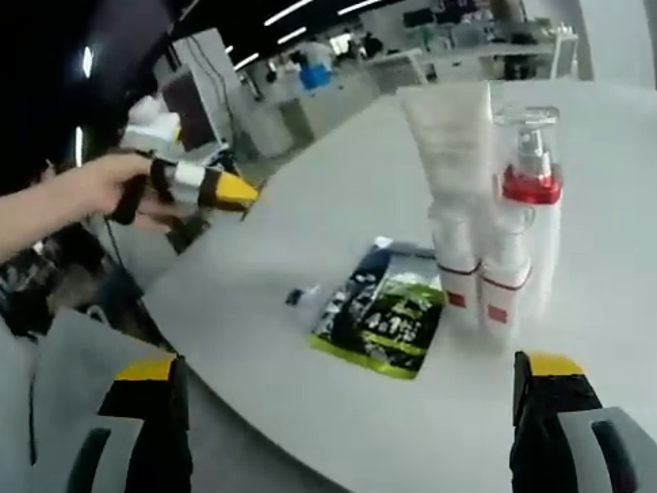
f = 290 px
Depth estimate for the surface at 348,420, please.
about 19.8 cm
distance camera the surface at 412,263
about 30.2 cm
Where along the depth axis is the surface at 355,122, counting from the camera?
about 90.5 cm
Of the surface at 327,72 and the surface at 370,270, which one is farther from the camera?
the surface at 327,72
